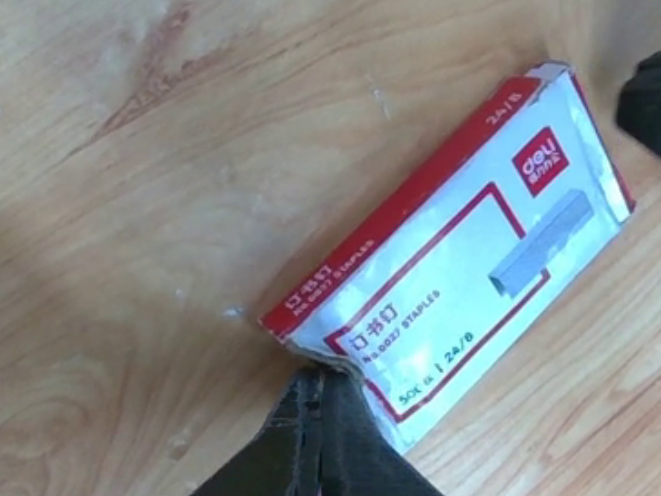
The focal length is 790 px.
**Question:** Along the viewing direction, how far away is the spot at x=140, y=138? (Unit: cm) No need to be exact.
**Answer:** 12

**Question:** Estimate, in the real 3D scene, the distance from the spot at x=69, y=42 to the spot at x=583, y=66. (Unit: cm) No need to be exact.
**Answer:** 10

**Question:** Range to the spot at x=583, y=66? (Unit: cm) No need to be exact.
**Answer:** 16

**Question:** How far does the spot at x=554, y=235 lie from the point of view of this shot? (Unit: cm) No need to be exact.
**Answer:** 15

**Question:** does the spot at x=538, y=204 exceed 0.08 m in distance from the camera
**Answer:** Yep

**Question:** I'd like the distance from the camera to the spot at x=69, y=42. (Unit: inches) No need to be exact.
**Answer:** 5

